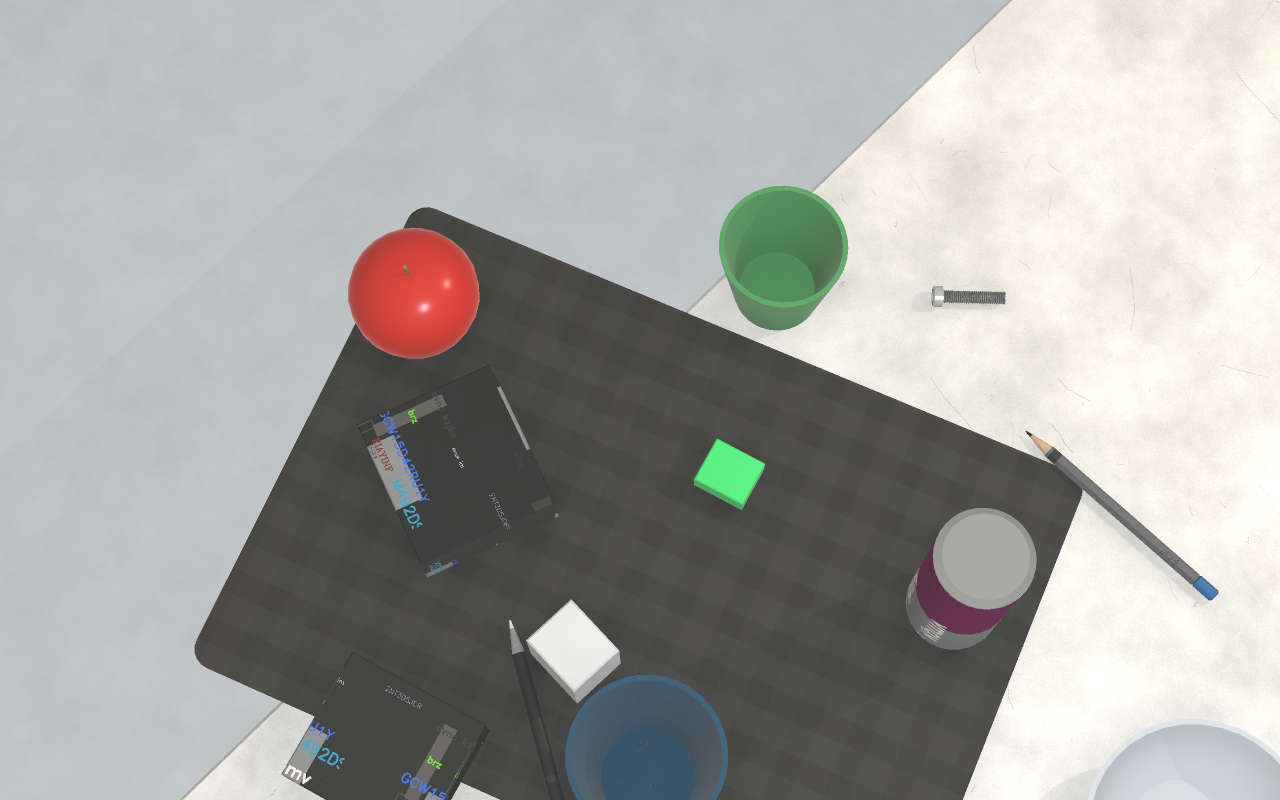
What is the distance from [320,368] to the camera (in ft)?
6.81

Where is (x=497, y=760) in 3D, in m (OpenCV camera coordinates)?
(-0.080, 0.203, 1.184)

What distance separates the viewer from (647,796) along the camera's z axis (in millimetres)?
1173

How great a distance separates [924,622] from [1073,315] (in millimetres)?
220

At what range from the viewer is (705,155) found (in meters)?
2.14

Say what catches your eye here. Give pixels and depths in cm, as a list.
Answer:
- pencil (1126, 519): 121.4 cm
- bolt (966, 297): 125.0 cm

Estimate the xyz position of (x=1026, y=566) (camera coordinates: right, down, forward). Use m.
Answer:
(0.197, 0.085, 1.076)

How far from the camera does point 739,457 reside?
121.5cm

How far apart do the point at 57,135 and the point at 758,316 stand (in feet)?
3.80

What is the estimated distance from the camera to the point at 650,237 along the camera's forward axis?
2112 millimetres

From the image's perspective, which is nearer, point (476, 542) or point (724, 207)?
point (476, 542)

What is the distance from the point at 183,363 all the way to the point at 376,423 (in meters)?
0.93

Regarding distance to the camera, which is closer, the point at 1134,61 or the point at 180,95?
the point at 1134,61

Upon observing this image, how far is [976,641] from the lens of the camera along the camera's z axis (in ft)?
3.88

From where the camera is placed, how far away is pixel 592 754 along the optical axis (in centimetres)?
114.4

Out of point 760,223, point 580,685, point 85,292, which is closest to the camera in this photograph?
point 580,685

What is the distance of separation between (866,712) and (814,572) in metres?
0.09

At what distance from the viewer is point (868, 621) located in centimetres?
120.4
